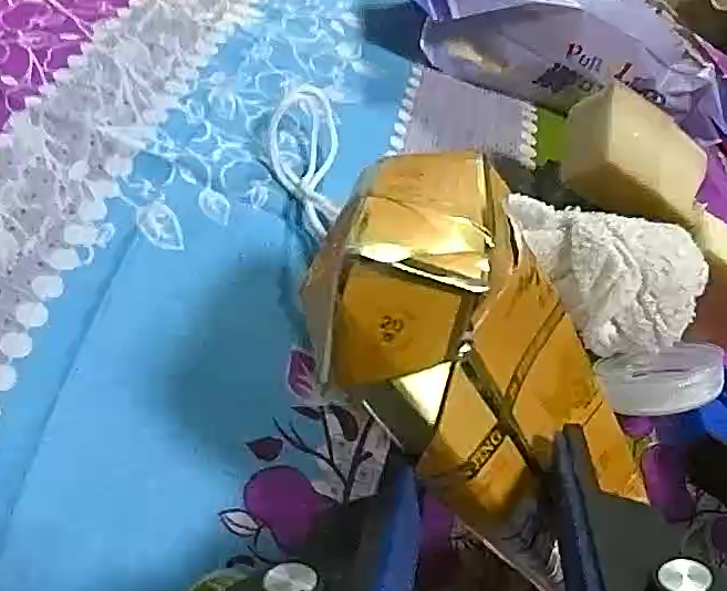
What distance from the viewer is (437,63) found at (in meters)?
0.280

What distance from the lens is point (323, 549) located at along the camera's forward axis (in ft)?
0.287

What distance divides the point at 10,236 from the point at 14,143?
3.4cm

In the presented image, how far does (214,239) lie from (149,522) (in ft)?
0.264

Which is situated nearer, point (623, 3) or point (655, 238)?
point (655, 238)

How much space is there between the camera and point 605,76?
11.09 inches

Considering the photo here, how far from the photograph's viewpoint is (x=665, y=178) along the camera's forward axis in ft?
0.710

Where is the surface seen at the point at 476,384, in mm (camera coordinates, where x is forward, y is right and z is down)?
(102, 17, 14)

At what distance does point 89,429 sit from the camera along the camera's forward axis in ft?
0.454

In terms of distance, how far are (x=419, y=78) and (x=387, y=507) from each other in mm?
218

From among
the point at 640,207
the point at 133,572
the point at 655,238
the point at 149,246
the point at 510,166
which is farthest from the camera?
the point at 510,166

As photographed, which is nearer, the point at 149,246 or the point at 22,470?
the point at 22,470

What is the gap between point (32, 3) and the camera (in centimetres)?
21.0

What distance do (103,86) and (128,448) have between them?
4.72 inches

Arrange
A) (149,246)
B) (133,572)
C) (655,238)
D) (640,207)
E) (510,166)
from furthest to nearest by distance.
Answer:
(510,166)
(640,207)
(655,238)
(149,246)
(133,572)

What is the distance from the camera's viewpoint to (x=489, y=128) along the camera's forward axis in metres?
0.271

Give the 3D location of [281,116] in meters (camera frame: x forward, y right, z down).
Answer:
(0.225, -0.029, -0.060)

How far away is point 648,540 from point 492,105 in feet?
0.768

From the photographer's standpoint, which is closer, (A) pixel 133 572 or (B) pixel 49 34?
(A) pixel 133 572

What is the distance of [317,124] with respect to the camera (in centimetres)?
23.0

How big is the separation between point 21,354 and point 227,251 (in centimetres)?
6.4

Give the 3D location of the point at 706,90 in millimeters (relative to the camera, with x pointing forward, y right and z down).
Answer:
(303, 172, -107)

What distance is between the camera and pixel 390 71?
0.879ft
